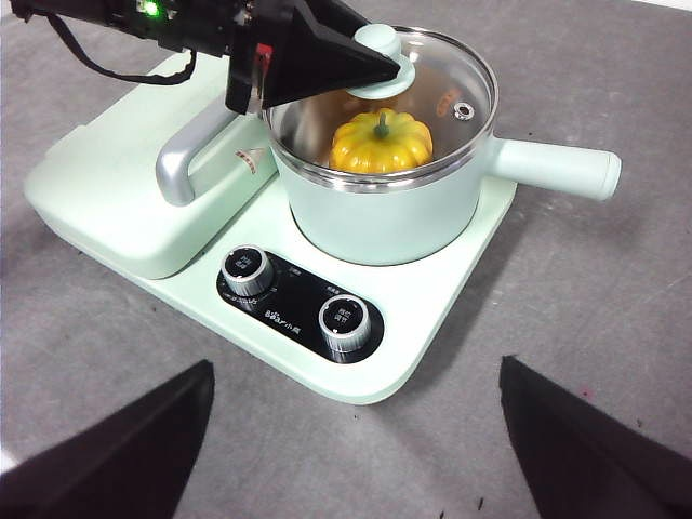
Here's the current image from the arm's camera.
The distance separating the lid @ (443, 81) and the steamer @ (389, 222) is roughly 112 millimeters.
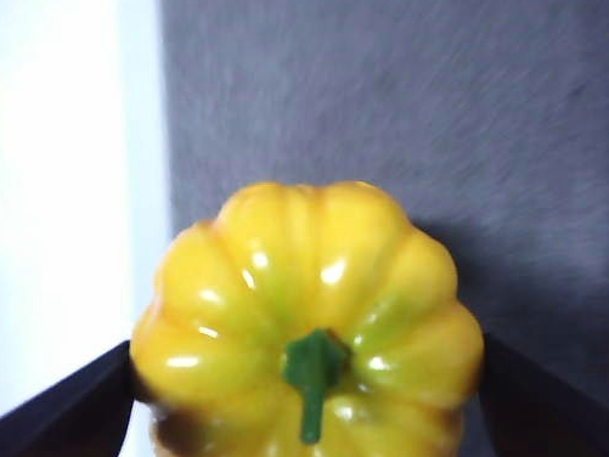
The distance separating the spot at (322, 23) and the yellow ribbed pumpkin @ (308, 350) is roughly 135 millimeters.
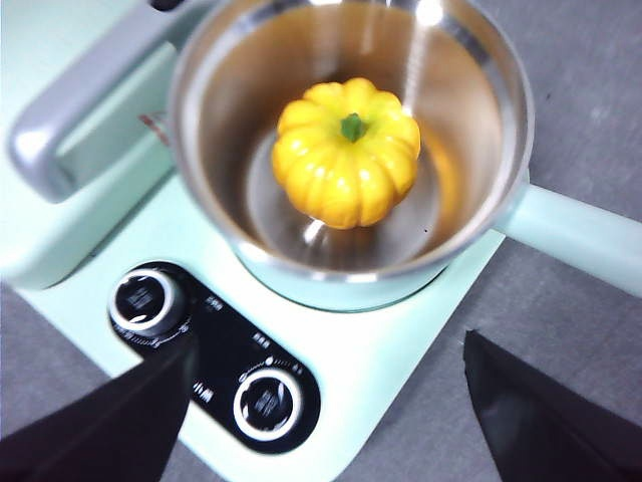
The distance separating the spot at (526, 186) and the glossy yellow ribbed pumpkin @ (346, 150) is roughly 85 millimeters.
